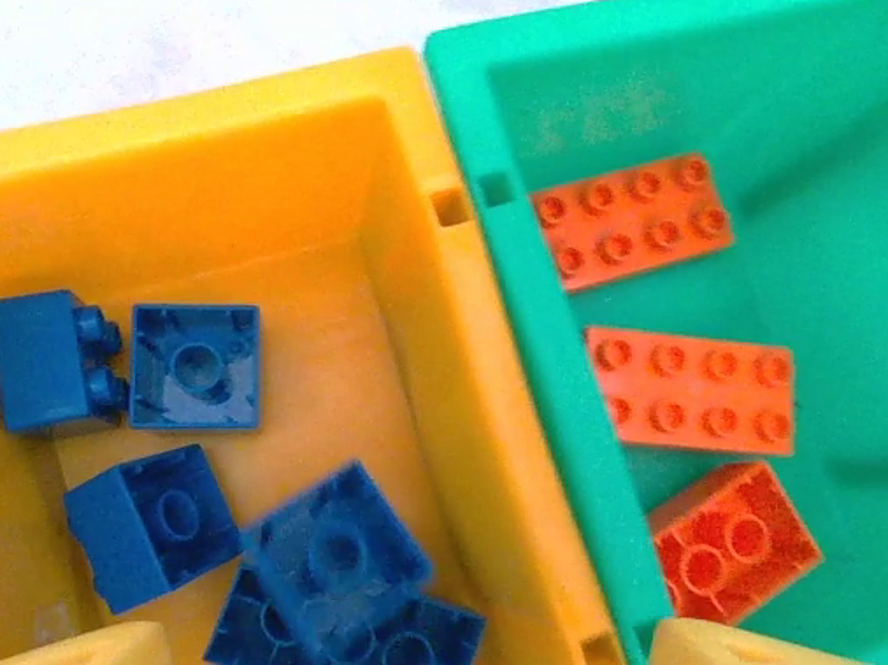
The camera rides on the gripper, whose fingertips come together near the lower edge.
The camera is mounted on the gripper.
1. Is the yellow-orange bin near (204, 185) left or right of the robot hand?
left
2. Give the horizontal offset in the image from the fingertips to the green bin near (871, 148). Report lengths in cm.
right 11.6
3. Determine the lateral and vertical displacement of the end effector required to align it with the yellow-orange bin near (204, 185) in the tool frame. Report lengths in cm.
left 4.3, up 4.9
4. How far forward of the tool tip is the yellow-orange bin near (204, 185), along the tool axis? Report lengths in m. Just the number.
0.081
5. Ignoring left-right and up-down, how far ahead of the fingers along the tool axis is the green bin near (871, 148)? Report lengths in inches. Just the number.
4.4
